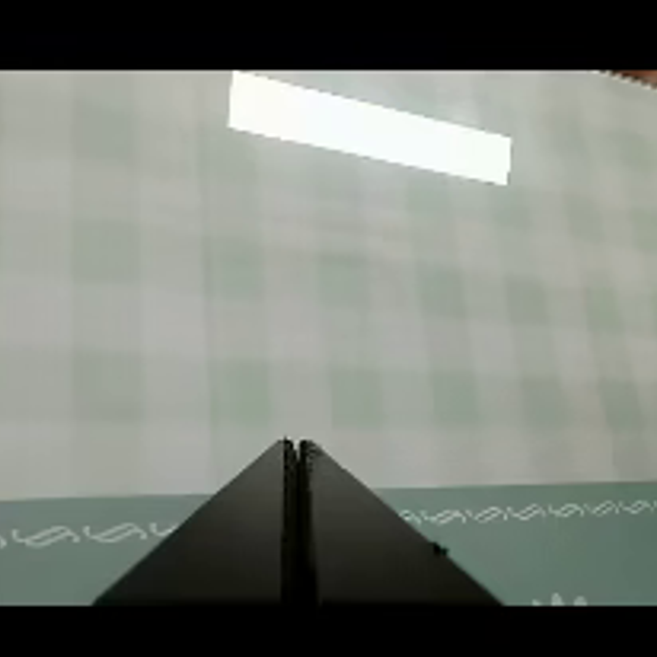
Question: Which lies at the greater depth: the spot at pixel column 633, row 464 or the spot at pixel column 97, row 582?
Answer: spot at pixel column 633, row 464

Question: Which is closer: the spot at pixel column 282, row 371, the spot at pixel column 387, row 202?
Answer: spot at pixel column 282, row 371

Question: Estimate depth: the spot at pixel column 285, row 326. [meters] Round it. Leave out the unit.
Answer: 0.48

